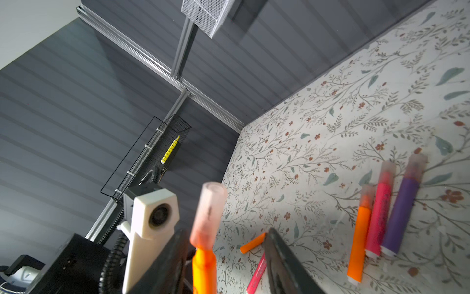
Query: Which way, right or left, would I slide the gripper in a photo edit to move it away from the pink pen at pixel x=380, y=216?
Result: Left
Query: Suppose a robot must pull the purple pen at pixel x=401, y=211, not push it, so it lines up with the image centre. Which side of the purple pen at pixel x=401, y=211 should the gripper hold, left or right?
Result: Left
